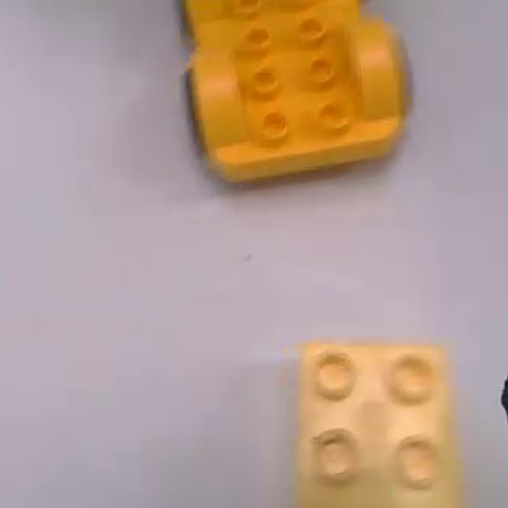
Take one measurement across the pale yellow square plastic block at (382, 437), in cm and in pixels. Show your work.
True size ~ 3.1 cm
Opposite edges: (299, 437), (452, 437)
Size in pixels = 452 - 299 = 153 px
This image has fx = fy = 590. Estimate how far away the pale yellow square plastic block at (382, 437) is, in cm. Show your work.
Distance = focal length * true size / size in pixels = 590 * 3.1 / 153 = 12.0 cm
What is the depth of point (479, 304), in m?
0.15
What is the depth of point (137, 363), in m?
0.16
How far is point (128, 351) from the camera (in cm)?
15.9
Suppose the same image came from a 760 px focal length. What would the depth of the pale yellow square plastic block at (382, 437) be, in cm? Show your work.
Distance = focal length * true size / size in pixels = 760 * 3.1 / 153 = 15.4 cm
